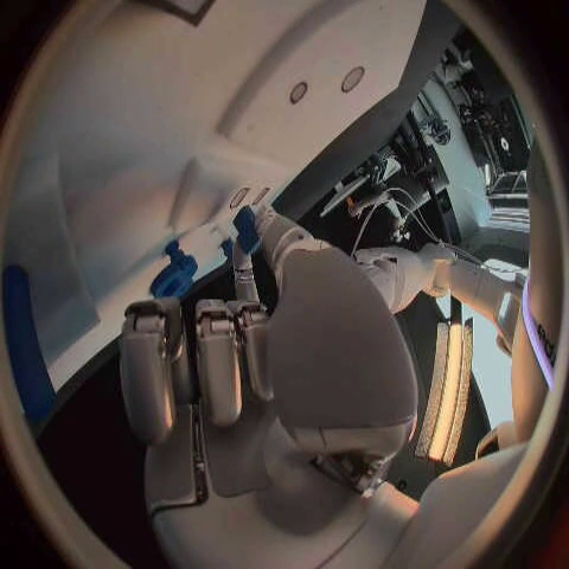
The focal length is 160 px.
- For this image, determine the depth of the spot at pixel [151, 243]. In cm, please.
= 9
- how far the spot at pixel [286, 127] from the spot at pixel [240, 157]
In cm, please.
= 4
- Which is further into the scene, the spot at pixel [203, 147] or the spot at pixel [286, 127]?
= spot at pixel [286, 127]
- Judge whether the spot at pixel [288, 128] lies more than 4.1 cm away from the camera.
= yes
